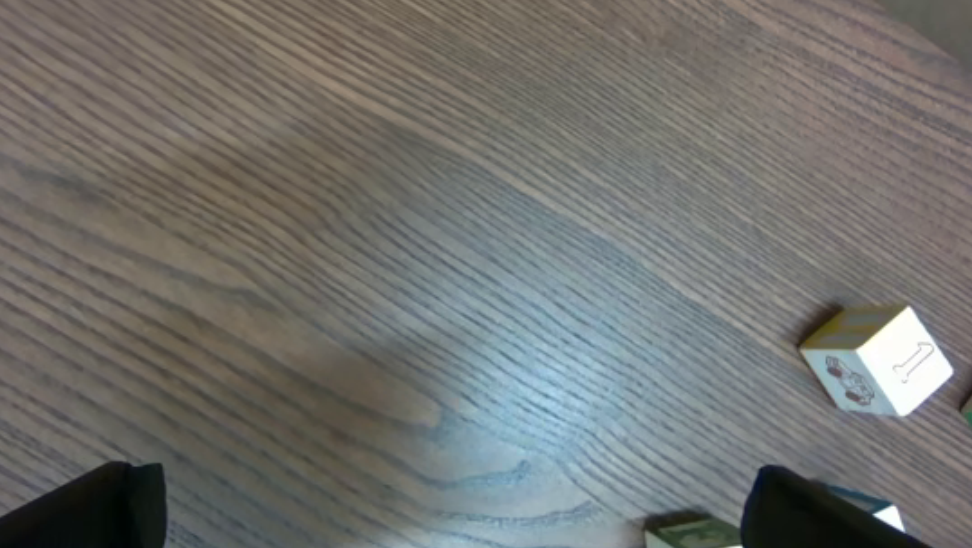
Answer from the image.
Q1. Suppose you drive the end effector forward by 0.05 meters. Would you still come up short of the red-marked white cube @ (875, 357)? Reply YES or NO.
A1. YES

Q2. Does the red-marked white cube @ (875, 357) appear on the left or right relative to the tool tip?
A2. right

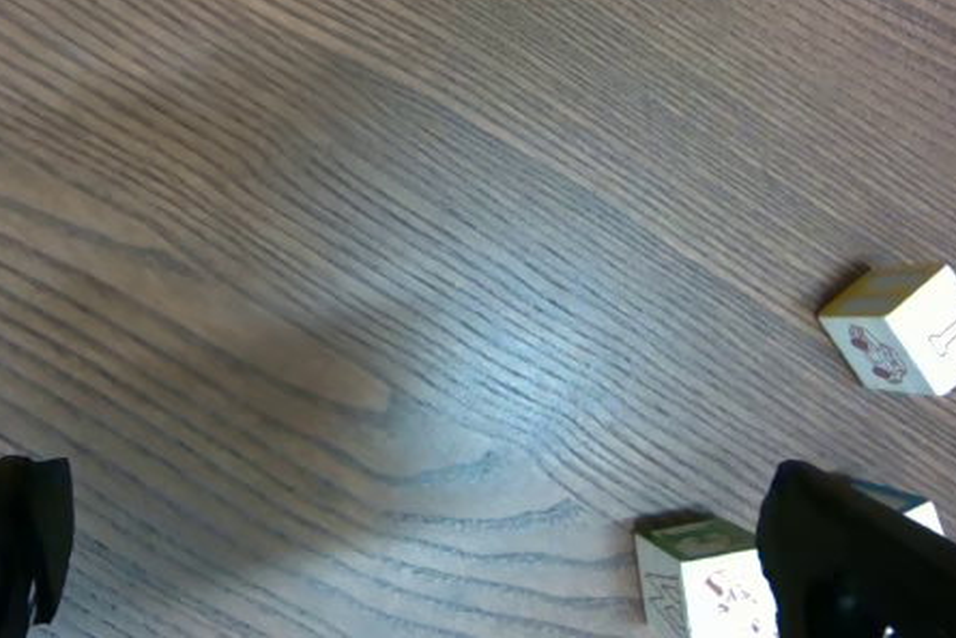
Q3. Suppose you drive the end effector forward by 0.2 meters. Would you still come up short of the white cube @ (907, 325)? Reply YES or NO.
A3. NO

Q4. Does the white cube @ (907, 325) appear on the left or right relative to the tool tip?
A4. right

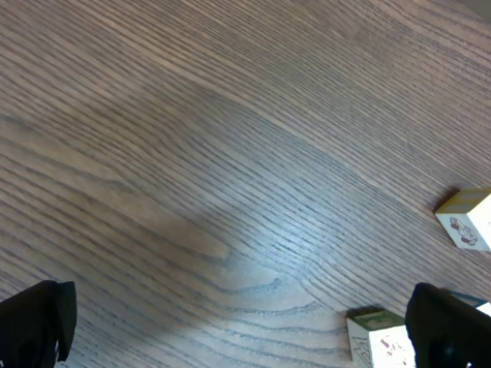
Q5. Suppose you drive the end effector forward by 0.1 meters. Would you still come up short of the green-edged cube @ (380, 337)? Reply YES or NO.
A5. NO

Q6. Does the green-edged cube @ (380, 337) appear on the left or right relative to the tool tip?
A6. right

